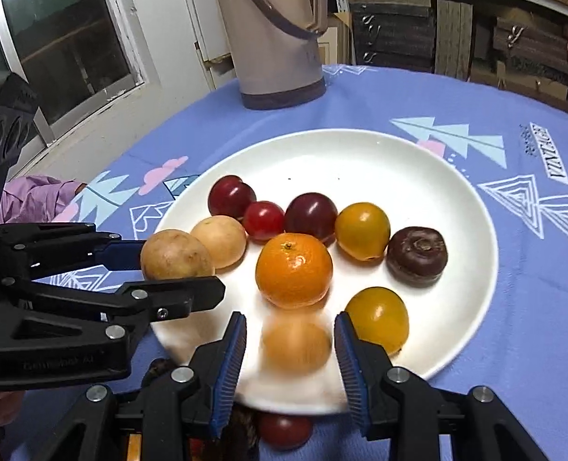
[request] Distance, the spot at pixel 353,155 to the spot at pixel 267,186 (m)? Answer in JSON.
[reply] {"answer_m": 0.089}
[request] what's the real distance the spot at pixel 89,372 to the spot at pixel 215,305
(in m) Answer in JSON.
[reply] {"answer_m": 0.078}
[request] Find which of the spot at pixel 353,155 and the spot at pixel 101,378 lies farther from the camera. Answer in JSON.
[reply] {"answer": "spot at pixel 353,155"}
